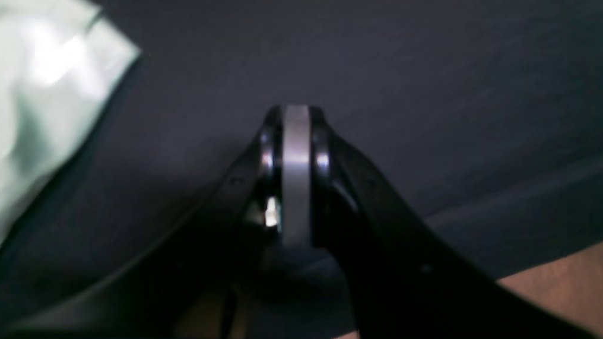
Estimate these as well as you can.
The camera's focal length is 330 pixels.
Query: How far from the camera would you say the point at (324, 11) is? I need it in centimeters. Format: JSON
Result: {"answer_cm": 19.0}
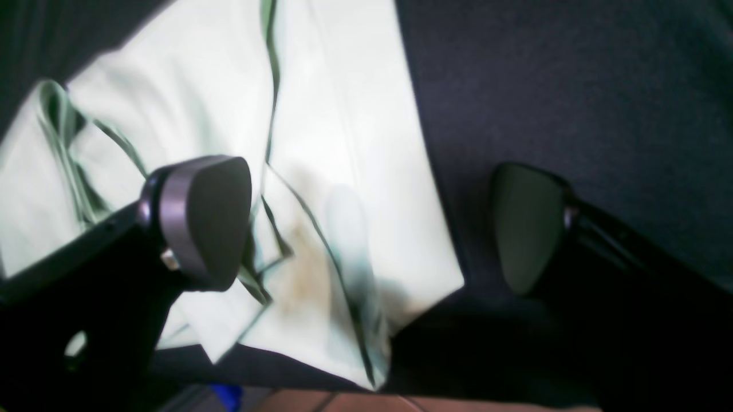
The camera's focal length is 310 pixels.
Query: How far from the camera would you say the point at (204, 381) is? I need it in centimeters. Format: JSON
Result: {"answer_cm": 25.6}
